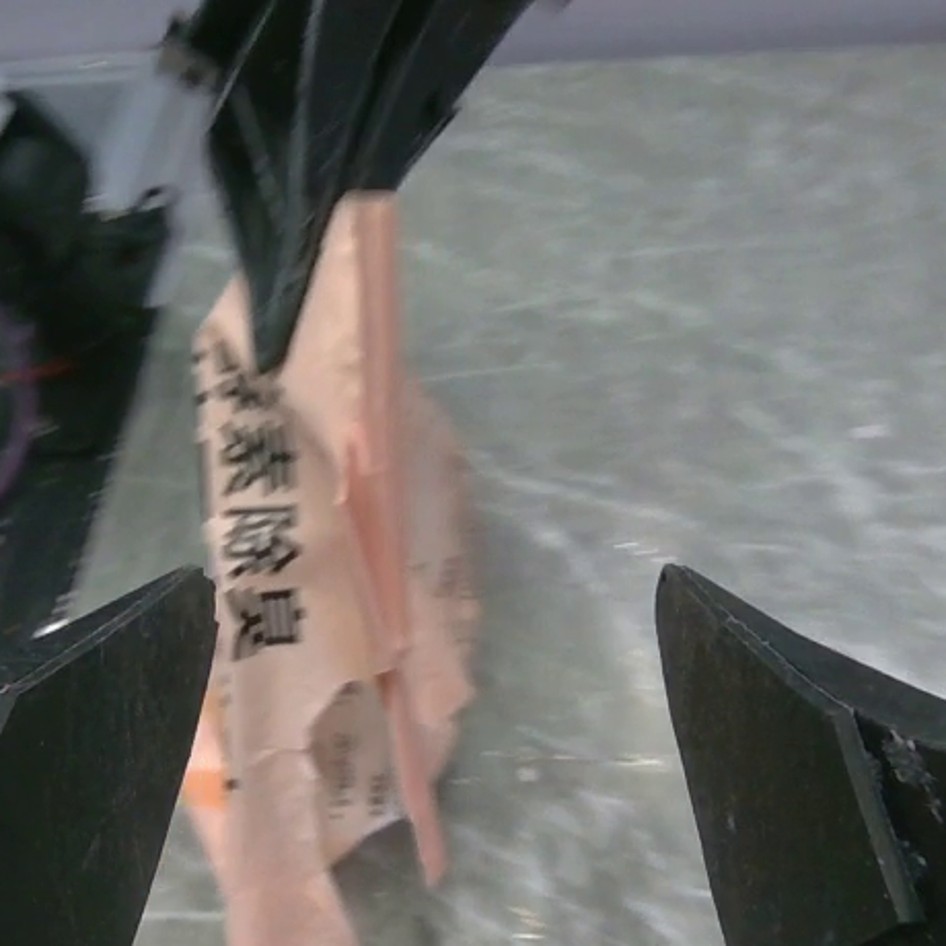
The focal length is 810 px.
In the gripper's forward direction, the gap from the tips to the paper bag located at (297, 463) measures 0.087 m.
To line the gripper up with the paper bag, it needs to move 0.047 m left.
